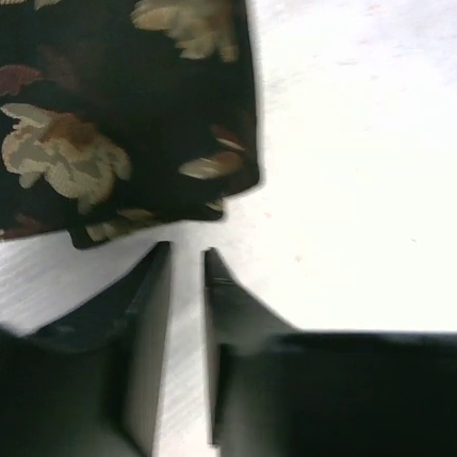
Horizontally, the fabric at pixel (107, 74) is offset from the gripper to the left.
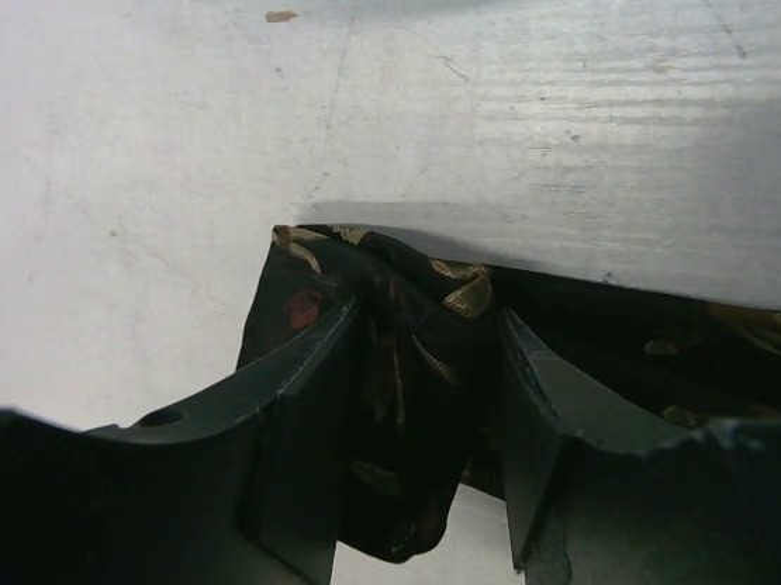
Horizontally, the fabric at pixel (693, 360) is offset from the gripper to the right.
